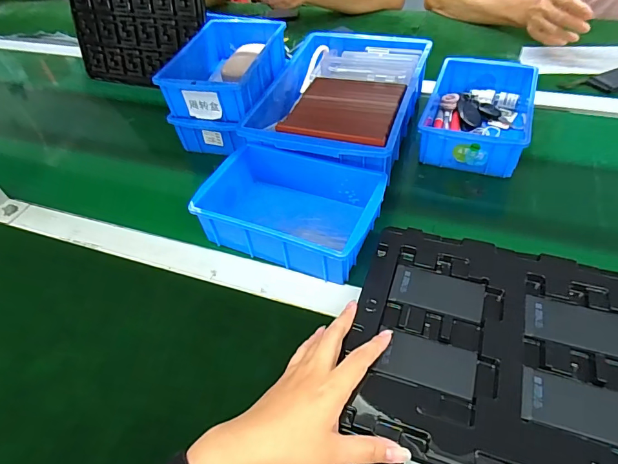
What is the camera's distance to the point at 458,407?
1.096 ft

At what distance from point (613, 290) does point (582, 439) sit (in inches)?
5.74

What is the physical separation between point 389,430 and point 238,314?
0.601ft

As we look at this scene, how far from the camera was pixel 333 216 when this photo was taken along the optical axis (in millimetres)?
528

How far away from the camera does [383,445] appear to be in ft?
1.036

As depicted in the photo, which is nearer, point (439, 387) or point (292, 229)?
point (439, 387)

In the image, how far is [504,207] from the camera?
507 mm

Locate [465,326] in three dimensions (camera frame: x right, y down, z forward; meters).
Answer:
(0.145, 0.087, 0.377)

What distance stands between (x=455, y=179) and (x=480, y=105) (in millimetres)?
157

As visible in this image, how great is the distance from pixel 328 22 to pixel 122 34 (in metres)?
0.438

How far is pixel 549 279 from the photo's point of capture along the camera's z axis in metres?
0.397

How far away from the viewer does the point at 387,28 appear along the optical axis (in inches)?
34.42

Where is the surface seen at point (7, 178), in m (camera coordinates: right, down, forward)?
(-0.443, -0.080, 0.600)

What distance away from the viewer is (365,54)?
25.44 inches

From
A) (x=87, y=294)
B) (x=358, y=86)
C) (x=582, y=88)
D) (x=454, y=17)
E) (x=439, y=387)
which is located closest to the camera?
(x=439, y=387)

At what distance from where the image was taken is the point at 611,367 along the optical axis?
13.41 inches

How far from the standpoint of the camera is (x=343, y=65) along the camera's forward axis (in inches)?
24.81

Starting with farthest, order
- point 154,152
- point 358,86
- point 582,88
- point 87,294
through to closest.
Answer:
point 154,152
point 582,88
point 358,86
point 87,294

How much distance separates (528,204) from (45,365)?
570 millimetres

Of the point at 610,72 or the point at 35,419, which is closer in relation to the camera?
the point at 35,419

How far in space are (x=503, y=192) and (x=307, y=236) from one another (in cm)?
26.1

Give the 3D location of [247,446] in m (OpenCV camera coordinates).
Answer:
(-0.045, 0.155, 0.297)

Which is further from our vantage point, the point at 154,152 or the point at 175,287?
the point at 154,152
